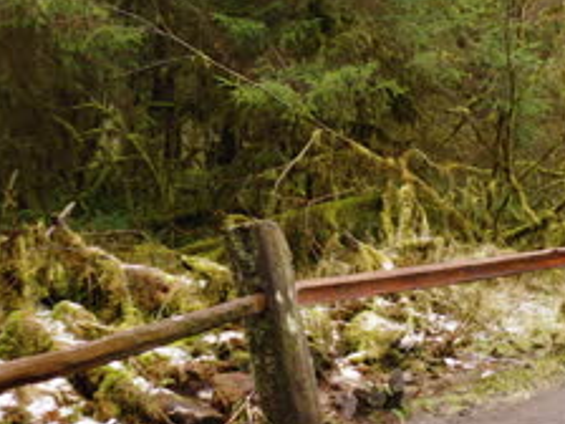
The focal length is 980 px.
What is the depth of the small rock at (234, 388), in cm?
578.3
